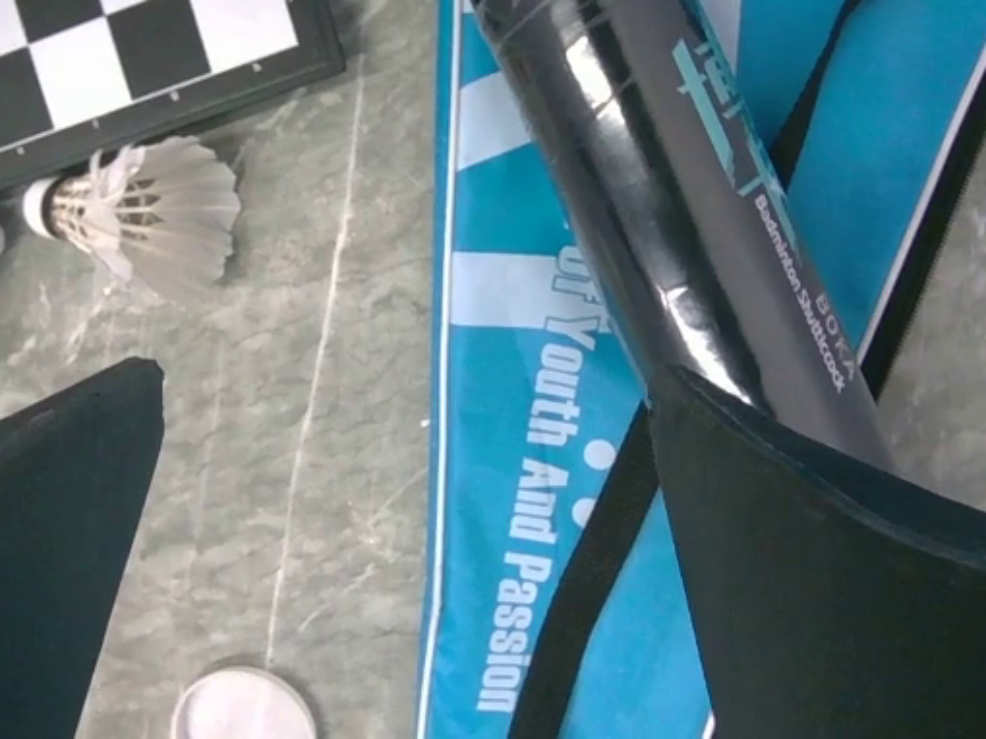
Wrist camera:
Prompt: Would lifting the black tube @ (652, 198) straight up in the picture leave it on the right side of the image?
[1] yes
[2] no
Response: [1] yes

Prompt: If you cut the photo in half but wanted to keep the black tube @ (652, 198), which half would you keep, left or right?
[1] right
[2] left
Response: [1] right

